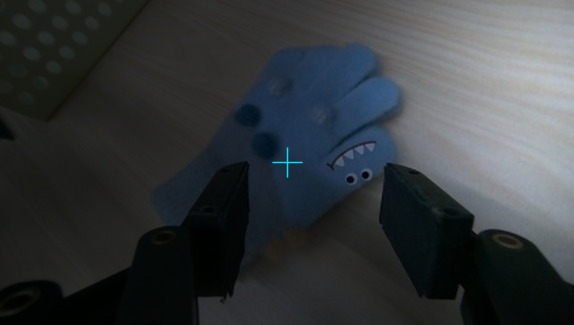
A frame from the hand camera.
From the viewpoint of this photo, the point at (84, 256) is 18 centimeters away.
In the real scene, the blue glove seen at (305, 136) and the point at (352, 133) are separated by 2 centimeters, point to point.
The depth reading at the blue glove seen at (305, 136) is 14 centimeters.
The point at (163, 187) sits 15 centimeters from the camera.
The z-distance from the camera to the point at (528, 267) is 6 centimeters.
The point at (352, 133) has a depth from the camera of 14 centimeters.
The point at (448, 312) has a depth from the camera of 11 centimeters.
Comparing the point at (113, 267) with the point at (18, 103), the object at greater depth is the point at (18, 103).
